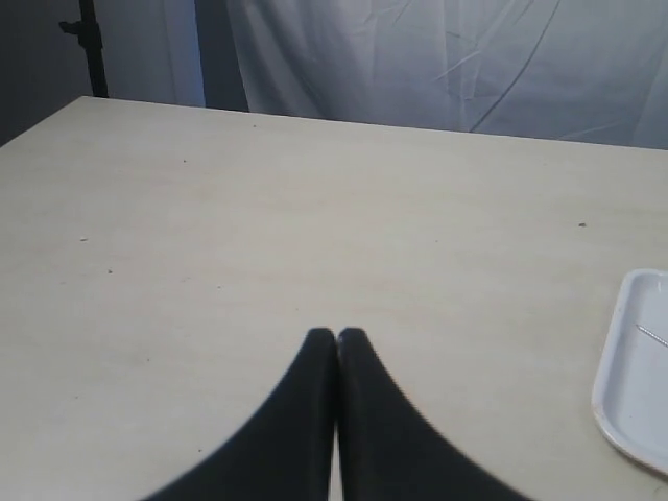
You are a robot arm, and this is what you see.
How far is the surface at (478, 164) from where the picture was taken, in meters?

Roughly 0.588 m.

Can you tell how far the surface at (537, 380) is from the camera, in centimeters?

Roughly 33.5 cm.

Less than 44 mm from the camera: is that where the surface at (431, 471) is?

No.

